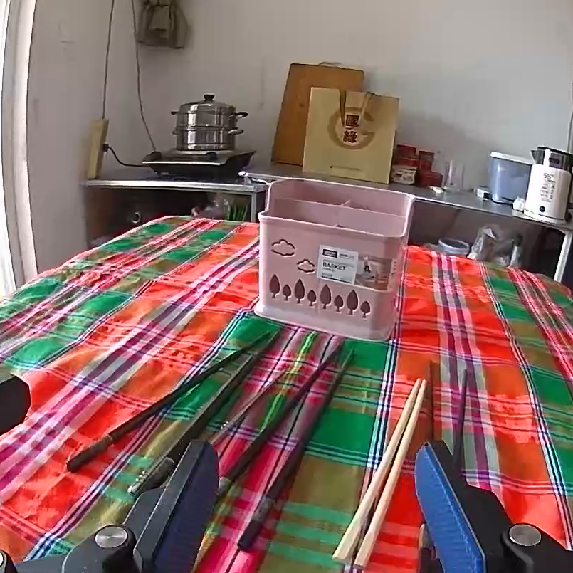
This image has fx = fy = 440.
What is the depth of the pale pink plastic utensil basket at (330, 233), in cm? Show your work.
Real span: about 14.5 cm
Edges: (259, 247), (403, 268)
Span in the image = sqrt((403 - 259)^2 + (268 - 247)^2) = 146 px
Distance = focal length * real span / span in the image = 440 * 14.5 / 146 = 43.7 cm
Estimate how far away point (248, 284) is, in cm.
53.6
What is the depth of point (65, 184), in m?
1.343
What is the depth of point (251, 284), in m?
0.536
